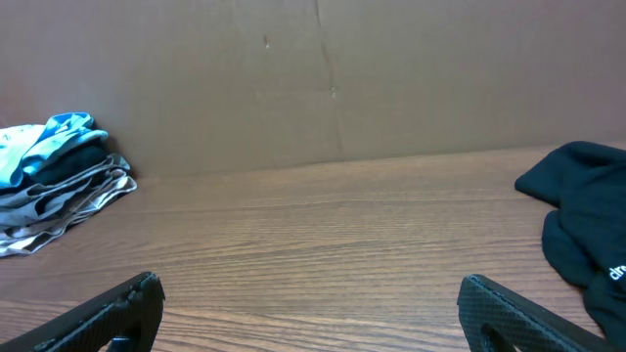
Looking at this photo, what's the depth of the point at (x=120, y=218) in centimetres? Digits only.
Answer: 59.6
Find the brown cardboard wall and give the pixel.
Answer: (x=313, y=79)
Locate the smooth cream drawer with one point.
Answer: smooth cream drawer not found
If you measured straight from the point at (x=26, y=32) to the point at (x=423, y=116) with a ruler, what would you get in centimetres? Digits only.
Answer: 80.4
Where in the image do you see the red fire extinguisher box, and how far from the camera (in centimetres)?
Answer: not found
